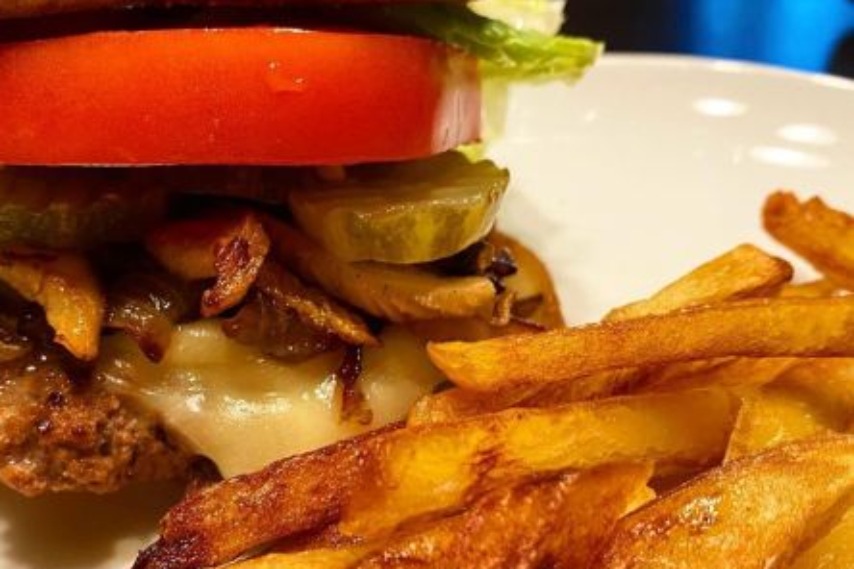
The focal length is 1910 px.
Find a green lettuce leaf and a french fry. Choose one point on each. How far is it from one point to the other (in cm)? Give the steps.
Green lettuce leaf: at (502, 35), depth ≈ 32.1 cm
French fry: at (433, 471), depth ≈ 22.8 cm
Difference across the image ≈ 6.9 cm
Depth difference = 32.1 - 22.8 = 9.3 cm
Straight-line distance = √(difference across the image² + depth difference²) = √(6.9² + 9.3²) = 11.6 cm
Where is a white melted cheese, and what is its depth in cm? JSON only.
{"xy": [262, 395], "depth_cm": 28.6}
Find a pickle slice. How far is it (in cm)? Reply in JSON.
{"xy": [45, 204], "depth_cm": 28.3}
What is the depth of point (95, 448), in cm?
27.7
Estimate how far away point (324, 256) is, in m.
0.288
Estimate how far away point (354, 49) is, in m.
0.274
